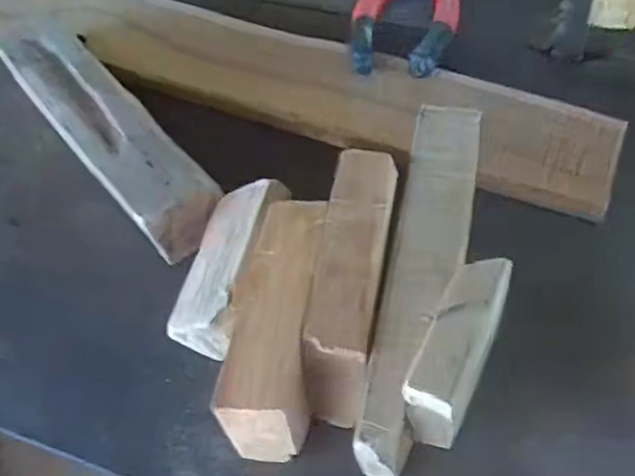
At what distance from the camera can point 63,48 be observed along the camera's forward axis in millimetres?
381

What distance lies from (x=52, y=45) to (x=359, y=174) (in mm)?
221

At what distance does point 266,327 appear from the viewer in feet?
0.791

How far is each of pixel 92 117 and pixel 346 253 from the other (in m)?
0.177

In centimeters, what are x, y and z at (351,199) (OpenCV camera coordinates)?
(1.5, -1.7, 26.9)

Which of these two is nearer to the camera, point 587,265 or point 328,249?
point 328,249

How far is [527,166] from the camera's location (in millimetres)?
329

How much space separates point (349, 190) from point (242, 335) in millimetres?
77

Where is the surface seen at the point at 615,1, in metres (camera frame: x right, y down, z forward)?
(0.192, -0.153, 0.397)

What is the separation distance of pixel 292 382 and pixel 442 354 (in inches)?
2.20

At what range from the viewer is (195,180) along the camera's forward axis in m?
0.318

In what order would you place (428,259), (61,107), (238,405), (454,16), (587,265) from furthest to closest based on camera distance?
(454,16) > (61,107) > (587,265) > (428,259) > (238,405)

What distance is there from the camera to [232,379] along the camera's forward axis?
230 millimetres

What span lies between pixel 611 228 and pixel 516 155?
2.41 inches

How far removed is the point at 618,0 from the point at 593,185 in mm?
159

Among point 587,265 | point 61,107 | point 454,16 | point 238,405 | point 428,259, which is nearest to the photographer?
point 238,405

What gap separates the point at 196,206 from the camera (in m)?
0.320

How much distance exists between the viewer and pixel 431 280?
24.9 cm

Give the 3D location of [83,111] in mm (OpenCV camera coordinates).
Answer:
(-127, -69, 353)

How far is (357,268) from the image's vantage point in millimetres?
251

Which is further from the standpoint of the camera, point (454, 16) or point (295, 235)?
point (454, 16)

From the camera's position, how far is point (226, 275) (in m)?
0.274

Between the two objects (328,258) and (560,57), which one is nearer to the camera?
(328,258)
